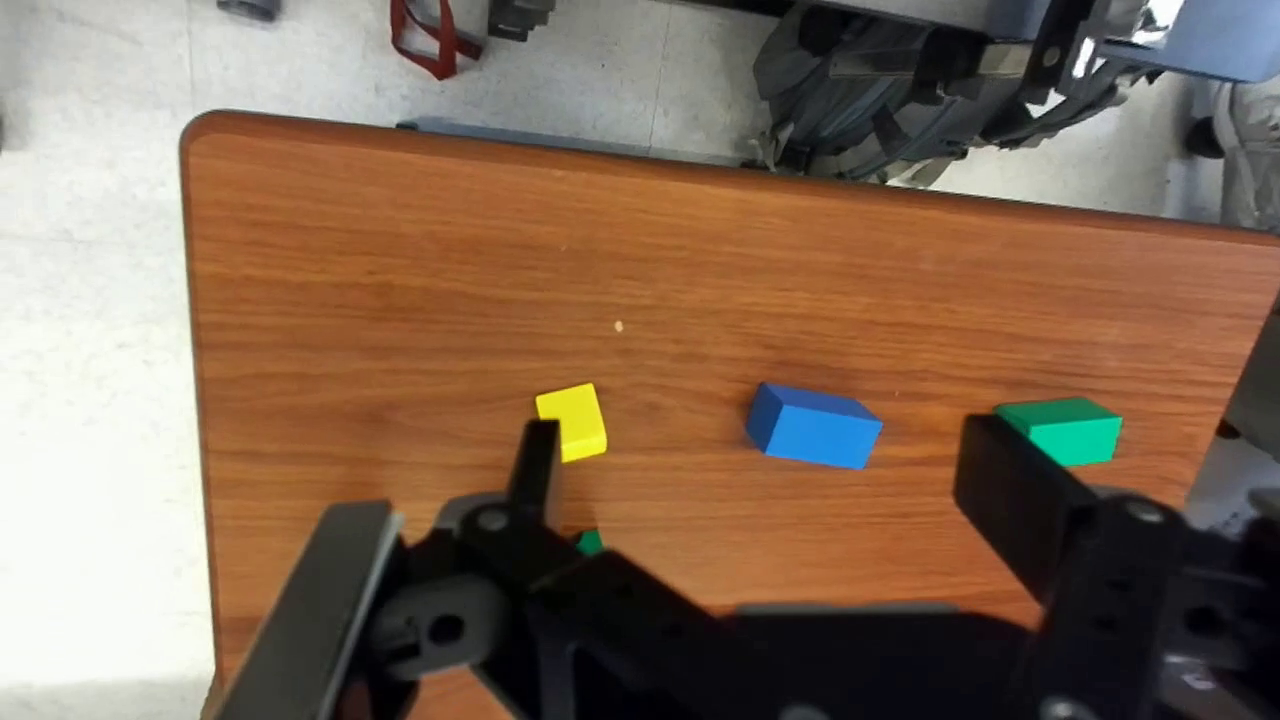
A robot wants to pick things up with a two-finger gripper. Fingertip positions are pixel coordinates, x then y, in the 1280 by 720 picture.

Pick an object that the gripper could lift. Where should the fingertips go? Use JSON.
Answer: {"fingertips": [[792, 462], [824, 376]]}

